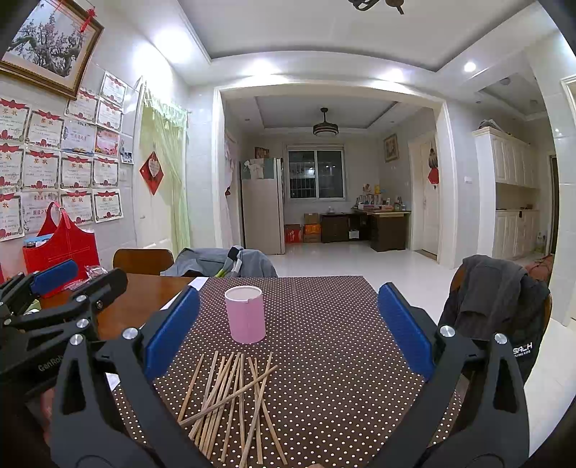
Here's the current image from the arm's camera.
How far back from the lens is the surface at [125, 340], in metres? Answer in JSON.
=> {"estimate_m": 0.059}
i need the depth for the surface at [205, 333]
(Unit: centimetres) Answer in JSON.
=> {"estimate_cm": 46.3}
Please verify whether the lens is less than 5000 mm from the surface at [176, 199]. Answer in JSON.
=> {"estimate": true}
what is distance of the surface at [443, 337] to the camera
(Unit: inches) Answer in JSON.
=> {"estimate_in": 2.4}
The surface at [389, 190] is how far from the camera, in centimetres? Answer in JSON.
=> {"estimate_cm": 444.4}
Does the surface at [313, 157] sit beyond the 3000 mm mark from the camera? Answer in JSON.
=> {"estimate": true}
